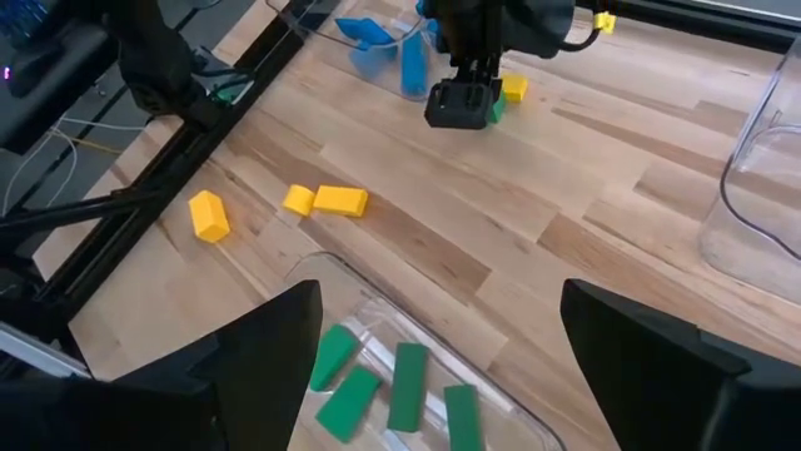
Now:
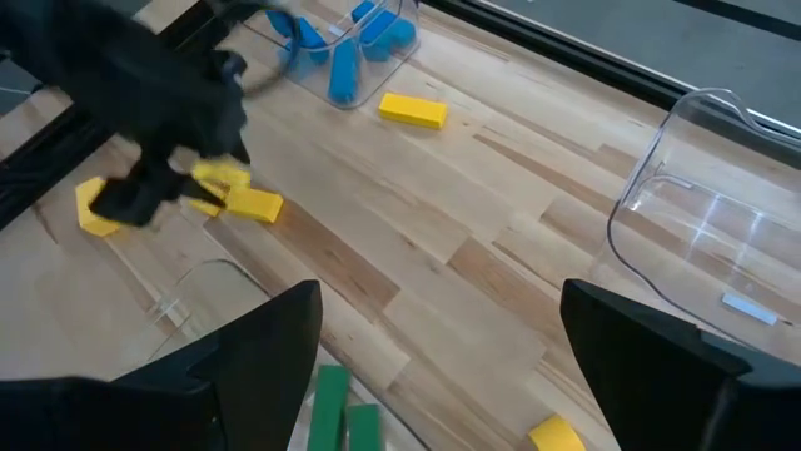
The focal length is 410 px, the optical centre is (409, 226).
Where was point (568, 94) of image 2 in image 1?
[655, 53]
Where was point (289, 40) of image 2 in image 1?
[359, 41]
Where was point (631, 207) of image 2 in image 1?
[742, 165]
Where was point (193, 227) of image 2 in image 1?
[289, 227]
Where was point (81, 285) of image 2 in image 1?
[201, 286]
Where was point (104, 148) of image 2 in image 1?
[207, 164]
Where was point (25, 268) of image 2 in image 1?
[156, 275]
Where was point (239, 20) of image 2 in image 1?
[311, 29]
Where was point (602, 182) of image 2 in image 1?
[703, 141]
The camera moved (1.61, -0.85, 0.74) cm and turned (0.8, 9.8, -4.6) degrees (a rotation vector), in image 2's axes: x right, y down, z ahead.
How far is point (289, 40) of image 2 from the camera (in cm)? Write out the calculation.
Same point in image 1: (359, 41)
Lens distortion: small
With the camera's turn undone = (359, 41) rotated by (-0.8, -9.8, 4.6) degrees = (302, 35)
Parallax in x = 302 - 289 = 13 px
Pixels from centre = 302 - 409 = -107 px
Depth = (focal length * move right - pixels from centre * move ahead) / parallax = (410 * 1.61 - (-107) * 0.74) / 13 = (660.1 - (-79.18)) / 13 = 739.28 / 13 = 56.9 cm
